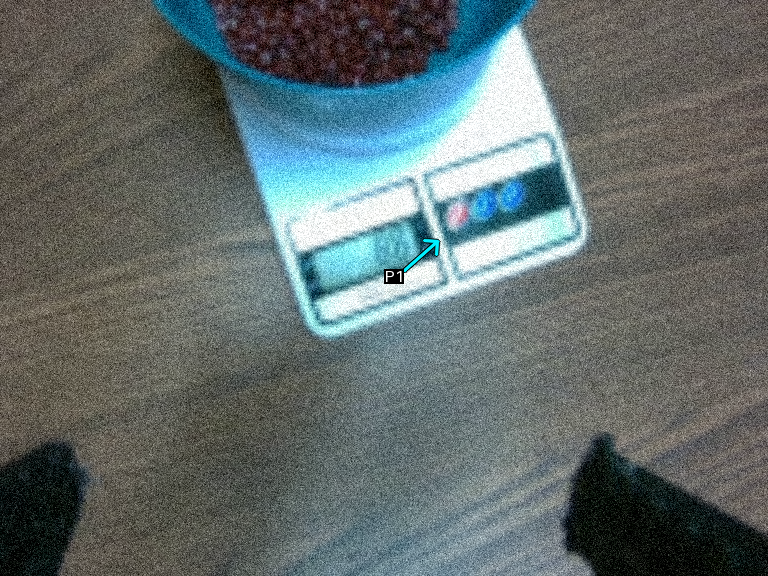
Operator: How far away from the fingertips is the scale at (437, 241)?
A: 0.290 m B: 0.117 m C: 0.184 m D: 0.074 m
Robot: C
